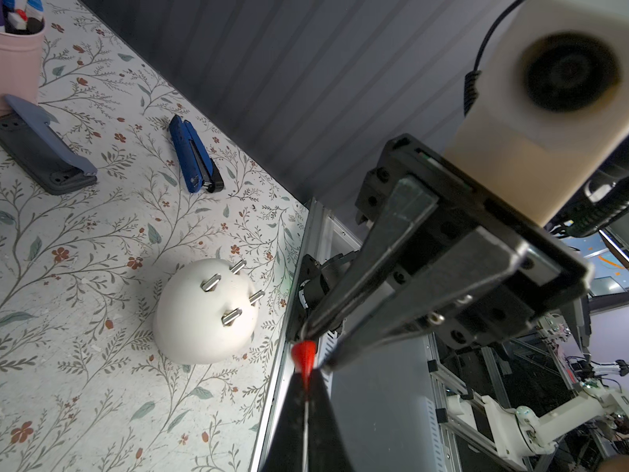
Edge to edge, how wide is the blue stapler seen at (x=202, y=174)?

Close to 5.2 cm.

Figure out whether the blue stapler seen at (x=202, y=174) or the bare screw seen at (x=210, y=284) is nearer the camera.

It looks like the bare screw is nearer.

